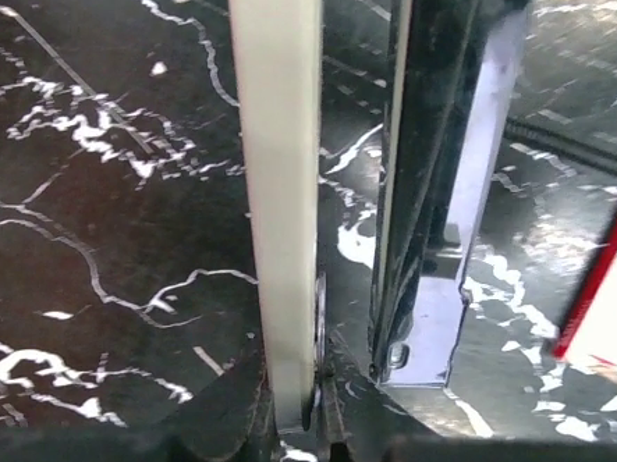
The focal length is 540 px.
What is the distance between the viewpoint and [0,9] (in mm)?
207

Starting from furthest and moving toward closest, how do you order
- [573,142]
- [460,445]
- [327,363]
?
[573,142] → [327,363] → [460,445]

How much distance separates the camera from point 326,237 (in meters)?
0.20

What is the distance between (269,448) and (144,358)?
125 millimetres

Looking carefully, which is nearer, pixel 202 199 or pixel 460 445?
pixel 460 445

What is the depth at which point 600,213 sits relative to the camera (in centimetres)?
20.0

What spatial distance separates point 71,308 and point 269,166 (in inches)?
6.51

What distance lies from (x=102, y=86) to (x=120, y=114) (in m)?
0.01

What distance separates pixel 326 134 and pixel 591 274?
11.2cm

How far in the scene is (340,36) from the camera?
20.2 cm

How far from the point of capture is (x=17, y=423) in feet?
0.70

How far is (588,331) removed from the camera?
0.628ft

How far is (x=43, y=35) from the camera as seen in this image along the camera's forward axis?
20.7cm

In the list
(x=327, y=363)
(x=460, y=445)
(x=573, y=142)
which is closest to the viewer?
(x=460, y=445)

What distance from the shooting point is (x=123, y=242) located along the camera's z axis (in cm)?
20.8

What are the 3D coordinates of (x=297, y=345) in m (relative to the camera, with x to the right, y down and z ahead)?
(-0.002, 0.021, 0.096)

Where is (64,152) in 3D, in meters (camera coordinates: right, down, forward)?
(-0.093, -0.030, 0.208)

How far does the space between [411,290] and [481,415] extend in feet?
0.34

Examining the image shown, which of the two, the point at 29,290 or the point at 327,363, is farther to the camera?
the point at 29,290

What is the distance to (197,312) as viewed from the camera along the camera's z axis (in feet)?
0.68

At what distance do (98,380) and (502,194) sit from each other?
0.562ft

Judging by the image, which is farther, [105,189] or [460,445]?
[105,189]

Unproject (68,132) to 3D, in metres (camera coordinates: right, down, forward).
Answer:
(-0.091, -0.037, 0.208)
